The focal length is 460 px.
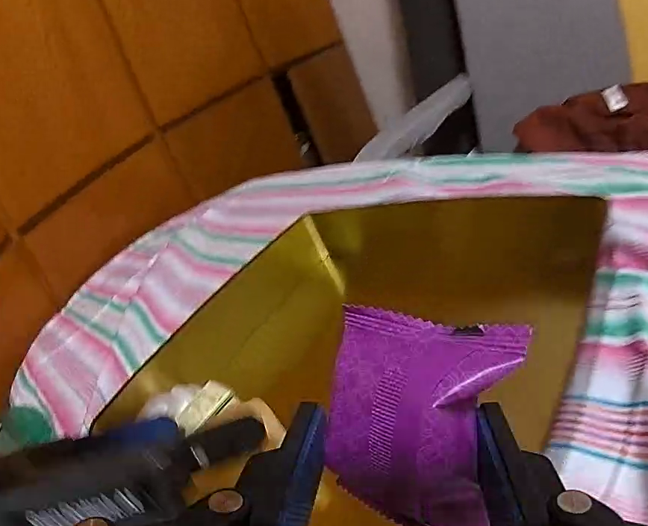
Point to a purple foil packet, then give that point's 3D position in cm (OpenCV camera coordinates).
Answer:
[408, 398], at (2.0, 3.3, 10.6)

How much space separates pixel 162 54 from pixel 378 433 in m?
1.054

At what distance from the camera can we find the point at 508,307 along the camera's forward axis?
11.10 inches

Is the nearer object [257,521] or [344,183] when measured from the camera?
[257,521]

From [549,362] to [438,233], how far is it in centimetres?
15.1

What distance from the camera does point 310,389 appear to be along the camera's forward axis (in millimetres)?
300

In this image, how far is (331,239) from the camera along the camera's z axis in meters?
0.430

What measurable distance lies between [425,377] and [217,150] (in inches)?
41.68

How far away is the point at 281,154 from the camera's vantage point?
123.4 centimetres

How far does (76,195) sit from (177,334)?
2.121 feet

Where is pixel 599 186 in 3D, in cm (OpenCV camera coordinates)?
(24.0, -7.2, 34.8)

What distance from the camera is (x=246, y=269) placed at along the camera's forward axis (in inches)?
15.12

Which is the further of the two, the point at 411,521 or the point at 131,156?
the point at 131,156

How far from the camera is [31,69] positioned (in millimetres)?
711

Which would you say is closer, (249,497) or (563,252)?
(249,497)

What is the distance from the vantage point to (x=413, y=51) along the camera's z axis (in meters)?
1.117

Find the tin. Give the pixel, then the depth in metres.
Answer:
(483, 249), 0.333 metres

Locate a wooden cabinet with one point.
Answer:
[35, 33]

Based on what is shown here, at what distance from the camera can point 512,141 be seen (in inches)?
37.60

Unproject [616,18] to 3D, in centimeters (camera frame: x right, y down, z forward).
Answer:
(55.3, -50.7, 67.9)
